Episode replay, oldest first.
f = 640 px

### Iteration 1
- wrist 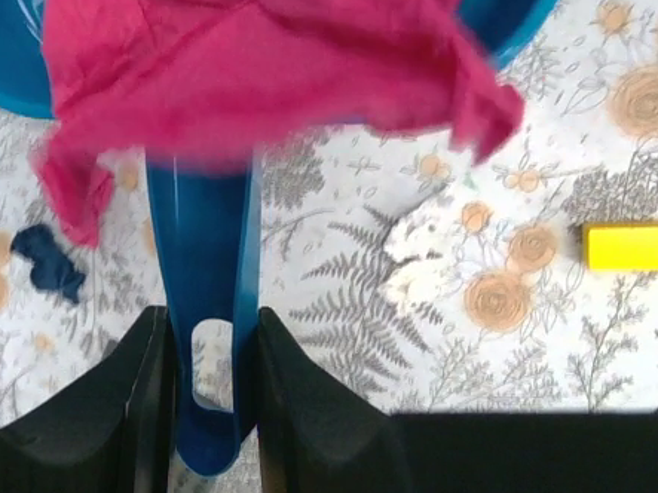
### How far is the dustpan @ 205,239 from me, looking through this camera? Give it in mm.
approx. 123 millimeters

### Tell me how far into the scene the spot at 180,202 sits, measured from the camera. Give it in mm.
approx. 119 millimeters

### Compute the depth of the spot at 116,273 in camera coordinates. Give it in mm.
approx. 494 millimeters


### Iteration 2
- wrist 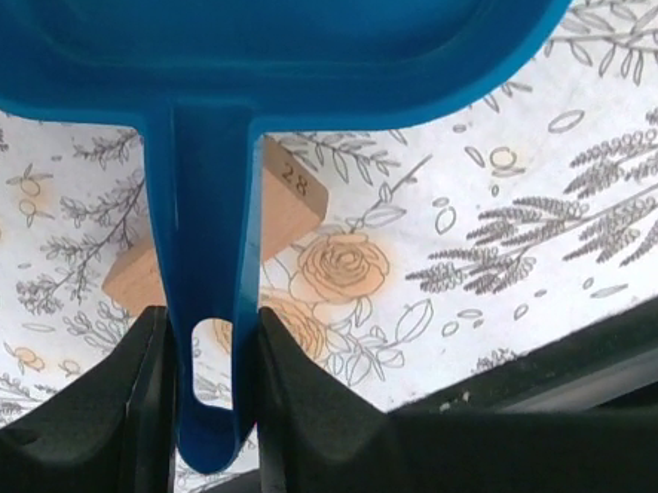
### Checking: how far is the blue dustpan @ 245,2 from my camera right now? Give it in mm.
approx. 124 millimeters

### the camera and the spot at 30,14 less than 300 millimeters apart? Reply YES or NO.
YES

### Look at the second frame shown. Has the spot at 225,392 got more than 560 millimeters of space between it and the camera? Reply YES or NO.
NO

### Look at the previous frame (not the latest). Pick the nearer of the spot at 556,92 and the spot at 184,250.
the spot at 184,250


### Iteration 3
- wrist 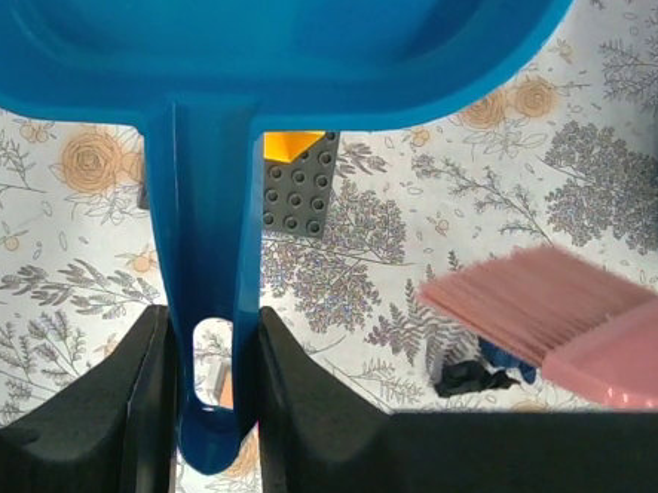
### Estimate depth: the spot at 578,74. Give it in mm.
approx. 499 millimeters

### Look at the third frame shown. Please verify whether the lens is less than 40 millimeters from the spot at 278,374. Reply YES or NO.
NO

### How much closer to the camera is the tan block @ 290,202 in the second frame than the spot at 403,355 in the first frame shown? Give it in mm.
292 millimeters

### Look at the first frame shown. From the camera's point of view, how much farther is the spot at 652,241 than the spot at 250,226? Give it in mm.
approx. 272 millimeters

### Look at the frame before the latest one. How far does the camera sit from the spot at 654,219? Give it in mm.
approx. 177 millimeters

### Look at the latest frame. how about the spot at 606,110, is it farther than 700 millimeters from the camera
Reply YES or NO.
NO

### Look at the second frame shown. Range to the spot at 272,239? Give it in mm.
approx. 176 millimeters

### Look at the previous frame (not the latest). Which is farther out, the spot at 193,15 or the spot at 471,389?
the spot at 471,389

